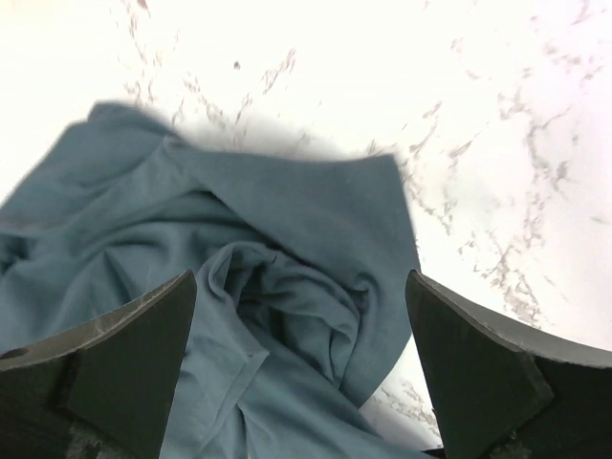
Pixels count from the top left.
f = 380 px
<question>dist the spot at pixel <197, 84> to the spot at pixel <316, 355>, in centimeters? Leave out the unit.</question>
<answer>22.0</answer>
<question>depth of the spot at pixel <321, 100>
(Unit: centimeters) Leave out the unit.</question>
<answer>27.0</answer>
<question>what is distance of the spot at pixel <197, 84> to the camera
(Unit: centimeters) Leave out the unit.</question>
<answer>28.6</answer>
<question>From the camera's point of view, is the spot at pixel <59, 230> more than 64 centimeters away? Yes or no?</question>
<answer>no</answer>
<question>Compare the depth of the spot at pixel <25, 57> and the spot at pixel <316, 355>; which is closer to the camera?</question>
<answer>spot at pixel <316, 355></answer>
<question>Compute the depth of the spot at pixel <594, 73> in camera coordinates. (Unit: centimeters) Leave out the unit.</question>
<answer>23.9</answer>
